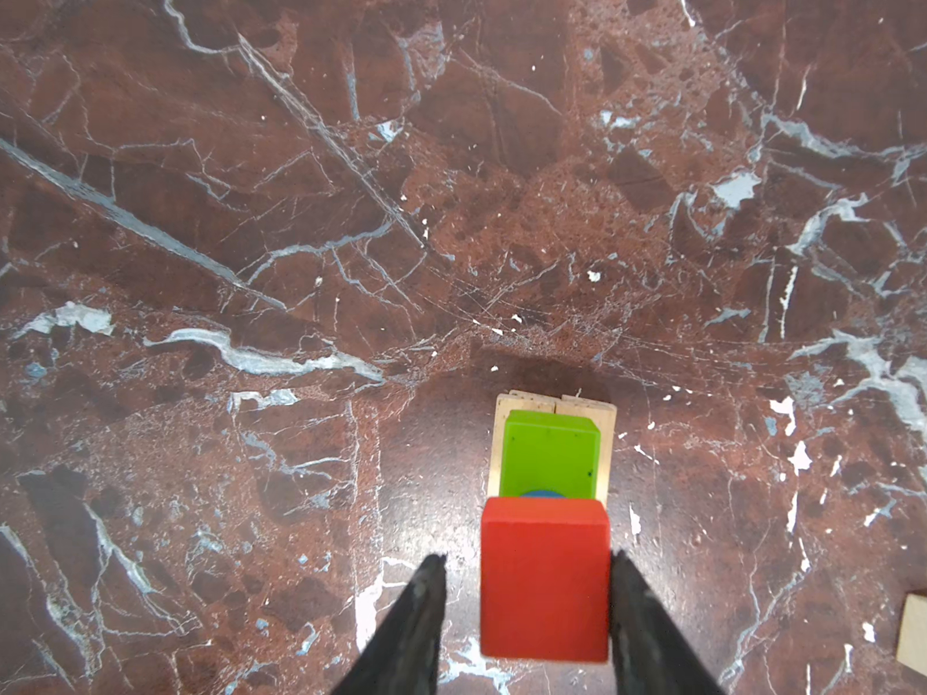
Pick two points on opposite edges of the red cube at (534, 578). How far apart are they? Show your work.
Actual size ~ 2.9 cm
Edges: (481, 577), (608, 581)
Apparent size = sqrt((608 - 481)**2 + (581 - 577)**2) = 127 px
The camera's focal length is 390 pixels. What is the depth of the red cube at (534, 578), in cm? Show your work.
Depth = focal length * actual size / apparent size = 390 * 2.9 / 127 = 8.9 cm
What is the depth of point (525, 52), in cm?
19.5
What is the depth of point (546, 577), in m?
0.088
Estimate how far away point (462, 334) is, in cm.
19.5
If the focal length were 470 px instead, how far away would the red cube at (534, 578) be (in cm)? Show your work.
Depth = focal length * actual size / apparent size = 470 * 2.9 / 127 = 10.7 cm
